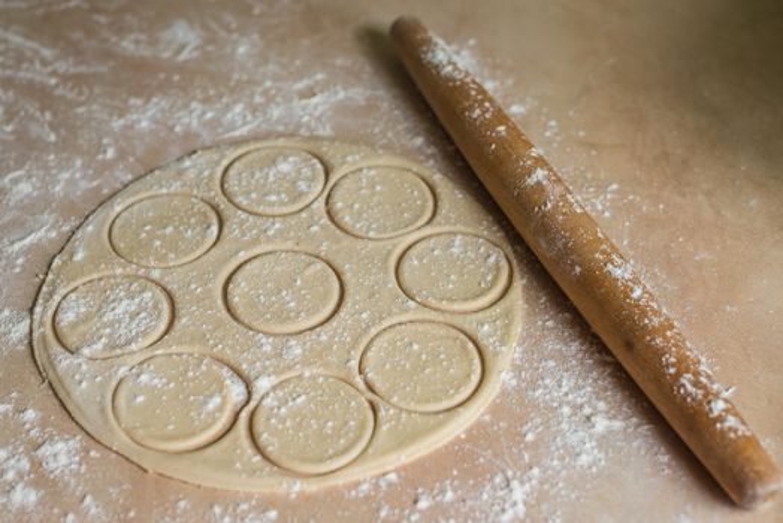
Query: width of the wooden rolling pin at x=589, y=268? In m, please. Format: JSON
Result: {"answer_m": 0.039}
